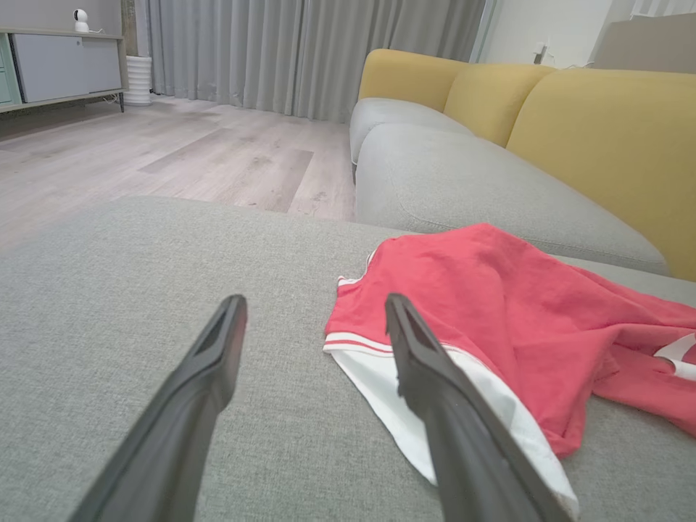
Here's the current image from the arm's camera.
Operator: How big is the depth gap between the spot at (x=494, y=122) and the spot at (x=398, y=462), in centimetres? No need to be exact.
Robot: The depth gap between the spot at (x=398, y=462) and the farther spot at (x=494, y=122) is 153 cm.
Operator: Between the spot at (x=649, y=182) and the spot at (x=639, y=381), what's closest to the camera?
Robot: Of the spot at (x=649, y=182) and the spot at (x=639, y=381), the lower depth value goes to the spot at (x=639, y=381).
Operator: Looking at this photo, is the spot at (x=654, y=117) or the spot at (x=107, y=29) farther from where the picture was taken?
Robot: Of the spot at (x=654, y=117) and the spot at (x=107, y=29), the more remote from the camera is the spot at (x=107, y=29).
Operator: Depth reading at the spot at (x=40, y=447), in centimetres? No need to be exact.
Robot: The camera is separated from the spot at (x=40, y=447) by 16 cm.
